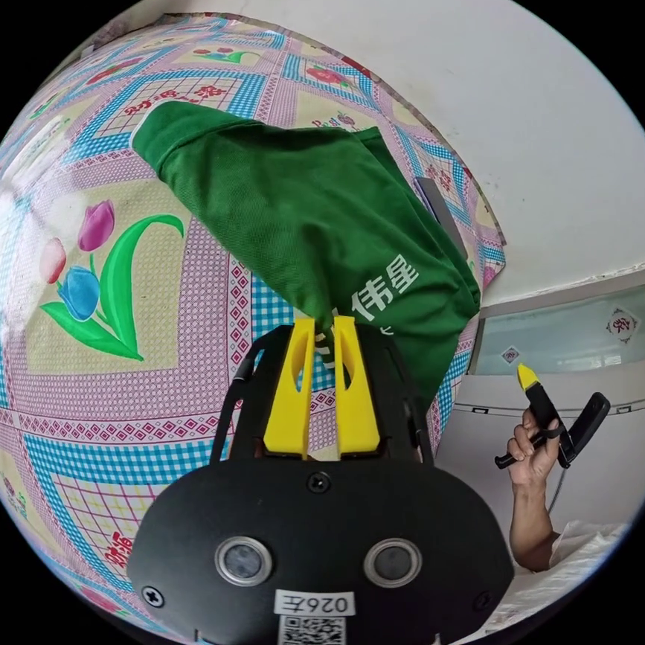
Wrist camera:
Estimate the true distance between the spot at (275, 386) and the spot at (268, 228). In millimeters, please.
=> around 132 millimetres
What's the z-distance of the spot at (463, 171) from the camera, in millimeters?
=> around 430 millimetres
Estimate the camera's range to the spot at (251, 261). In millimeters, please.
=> around 158 millimetres
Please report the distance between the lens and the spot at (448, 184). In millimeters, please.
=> around 389 millimetres
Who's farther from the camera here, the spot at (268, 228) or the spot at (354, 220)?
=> the spot at (354, 220)
